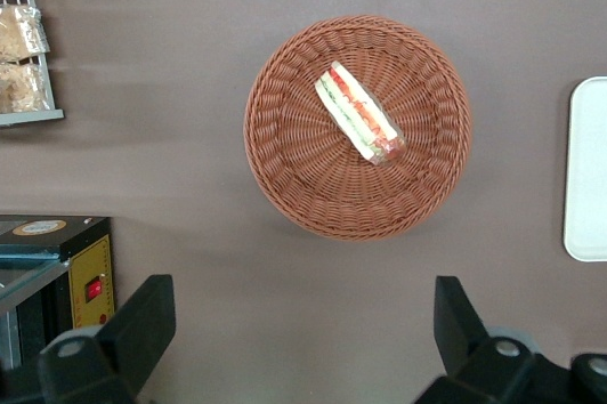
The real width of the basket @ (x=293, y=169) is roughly 292 mm.
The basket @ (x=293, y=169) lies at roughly 622 mm from the camera.
